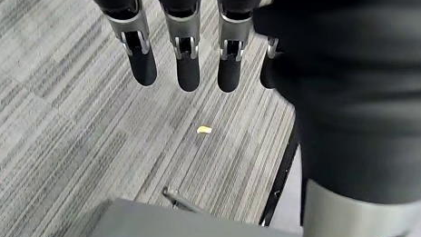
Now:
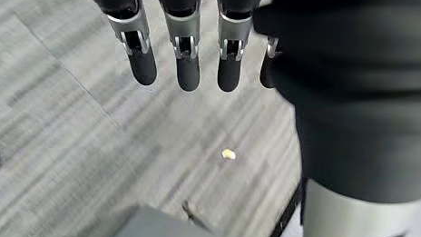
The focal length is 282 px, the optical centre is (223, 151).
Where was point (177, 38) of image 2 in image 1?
on the gripper
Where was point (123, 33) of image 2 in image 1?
on the gripper
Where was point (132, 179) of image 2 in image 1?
[98, 174]
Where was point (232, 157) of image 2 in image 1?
[209, 133]
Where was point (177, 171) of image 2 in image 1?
[148, 157]
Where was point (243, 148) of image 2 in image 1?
[219, 122]
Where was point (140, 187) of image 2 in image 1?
[109, 181]
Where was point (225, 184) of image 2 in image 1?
[206, 163]
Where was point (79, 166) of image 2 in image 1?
[30, 169]
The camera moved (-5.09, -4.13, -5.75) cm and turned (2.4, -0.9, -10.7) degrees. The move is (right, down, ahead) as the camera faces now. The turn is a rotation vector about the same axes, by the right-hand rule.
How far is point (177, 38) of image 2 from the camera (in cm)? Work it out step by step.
In image 1: it moves with the camera, so can't triangulate
Estimated depth ≈ 16.2 cm
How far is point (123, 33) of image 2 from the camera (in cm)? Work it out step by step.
In image 1: it moves with the camera, so can't triangulate
Estimated depth ≈ 13.9 cm
